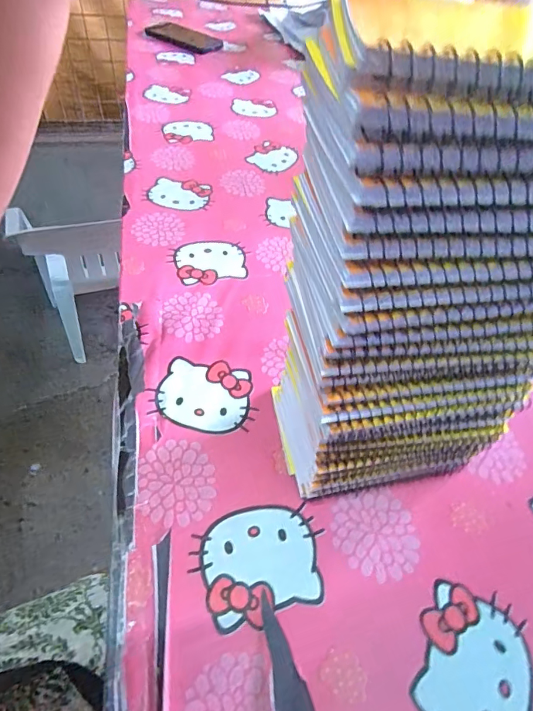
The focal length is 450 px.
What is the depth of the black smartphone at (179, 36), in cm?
95.7
